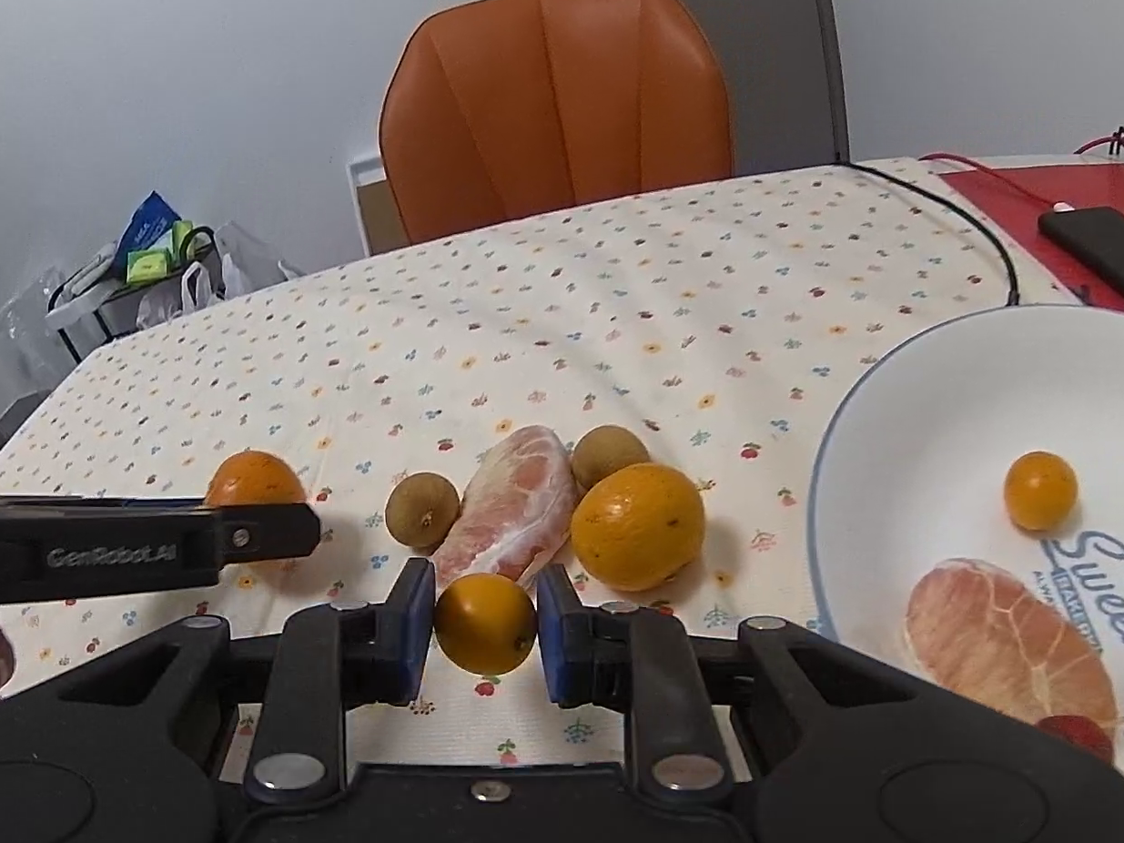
deeper object, the white plate vs the peeled pink pomelo segment at 984,637	white plate
required jaw opening for the orange at 641,522 (inches)	1.6
the orange at 641,522 z distance from camera (inches)	7.2
